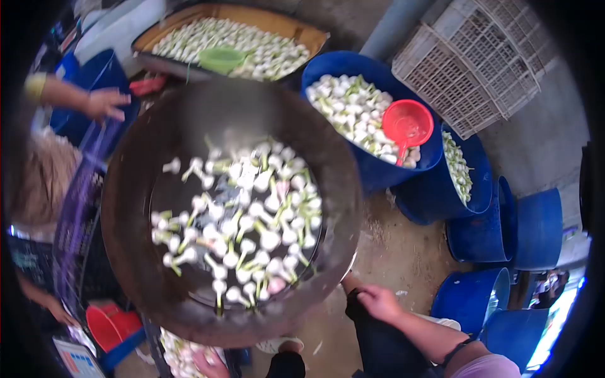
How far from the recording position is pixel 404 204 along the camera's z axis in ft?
3.635

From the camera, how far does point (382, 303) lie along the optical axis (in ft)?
1.133

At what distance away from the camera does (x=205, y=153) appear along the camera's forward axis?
1.841 feet

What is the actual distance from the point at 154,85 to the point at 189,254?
3.599 feet

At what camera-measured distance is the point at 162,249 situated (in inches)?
18.52

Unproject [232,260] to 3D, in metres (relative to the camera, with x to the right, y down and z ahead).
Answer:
(-0.194, 0.200, 0.512)

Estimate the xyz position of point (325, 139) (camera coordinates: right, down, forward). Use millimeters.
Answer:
(66, -128, 467)

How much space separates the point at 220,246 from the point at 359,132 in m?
0.657

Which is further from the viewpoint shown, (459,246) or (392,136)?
(459,246)

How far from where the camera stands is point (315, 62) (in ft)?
2.046

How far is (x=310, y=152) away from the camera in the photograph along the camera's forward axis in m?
0.597

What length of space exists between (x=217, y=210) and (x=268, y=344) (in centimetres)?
67.2

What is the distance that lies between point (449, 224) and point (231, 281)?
1.413 meters

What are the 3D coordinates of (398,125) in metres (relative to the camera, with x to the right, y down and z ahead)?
(0.458, -0.307, 0.778)

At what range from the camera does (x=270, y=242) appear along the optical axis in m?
0.548

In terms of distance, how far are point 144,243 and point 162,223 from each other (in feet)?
0.296

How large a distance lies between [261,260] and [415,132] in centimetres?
81.9

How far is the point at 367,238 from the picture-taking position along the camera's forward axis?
0.975m

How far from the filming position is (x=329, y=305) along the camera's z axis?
0.848 metres
